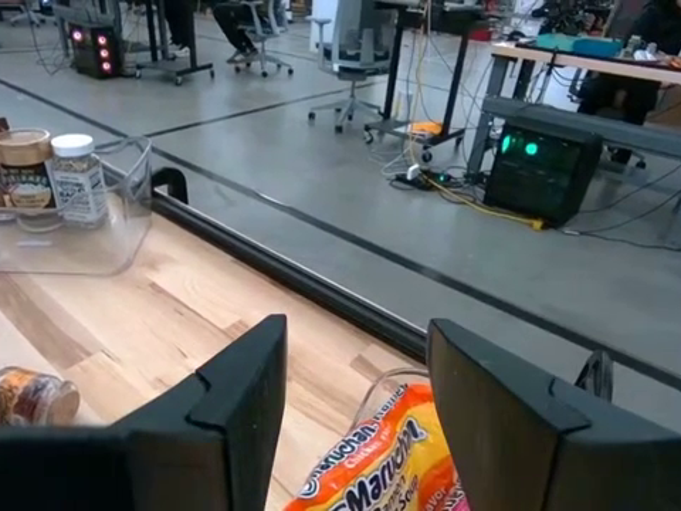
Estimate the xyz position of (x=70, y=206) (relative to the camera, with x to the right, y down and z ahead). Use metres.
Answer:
(-0.335, -0.061, 0.552)

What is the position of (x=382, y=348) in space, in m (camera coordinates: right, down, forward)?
(0.040, 0.090, 0.450)

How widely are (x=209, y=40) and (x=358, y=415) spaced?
622.3cm

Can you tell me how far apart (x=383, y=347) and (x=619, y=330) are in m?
1.866

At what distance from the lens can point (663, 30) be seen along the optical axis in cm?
263.8

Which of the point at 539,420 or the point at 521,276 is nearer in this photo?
the point at 539,420

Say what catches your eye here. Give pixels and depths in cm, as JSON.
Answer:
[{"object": "ramen packet", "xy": [380, 462], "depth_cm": 23.5}]

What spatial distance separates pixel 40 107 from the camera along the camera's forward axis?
12.171 ft

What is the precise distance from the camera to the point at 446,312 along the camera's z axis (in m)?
1.907

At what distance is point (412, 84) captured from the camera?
3.564 meters

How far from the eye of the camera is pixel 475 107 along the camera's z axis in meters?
3.296

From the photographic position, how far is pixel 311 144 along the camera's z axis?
348.2cm

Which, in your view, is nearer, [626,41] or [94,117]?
[626,41]

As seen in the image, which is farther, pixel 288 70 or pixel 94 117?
pixel 288 70

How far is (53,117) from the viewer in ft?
11.483

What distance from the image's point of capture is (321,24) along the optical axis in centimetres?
356.7

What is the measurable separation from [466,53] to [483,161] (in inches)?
30.42

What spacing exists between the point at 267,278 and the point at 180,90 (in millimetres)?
4568
